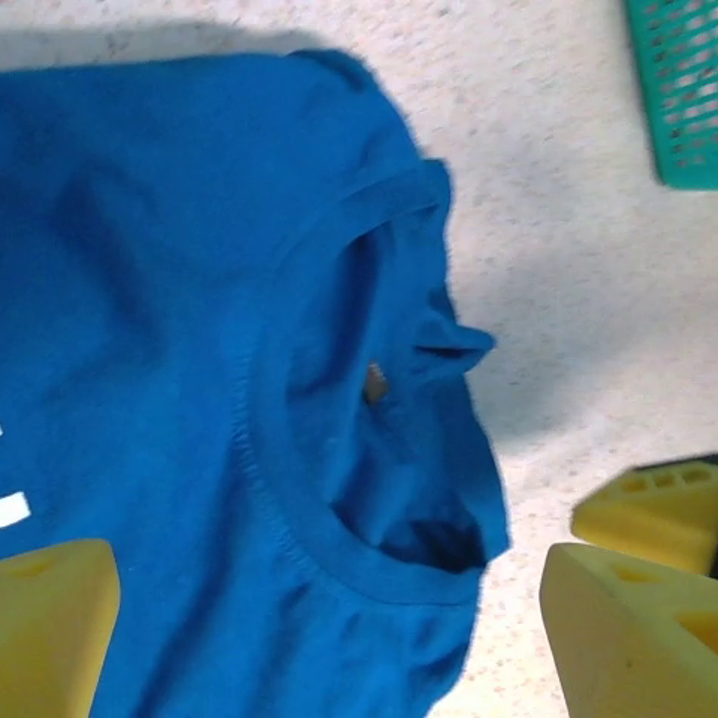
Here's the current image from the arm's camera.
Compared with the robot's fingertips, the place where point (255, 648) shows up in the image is lower.
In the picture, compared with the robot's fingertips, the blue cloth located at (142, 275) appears higher.
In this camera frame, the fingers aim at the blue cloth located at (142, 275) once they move up.
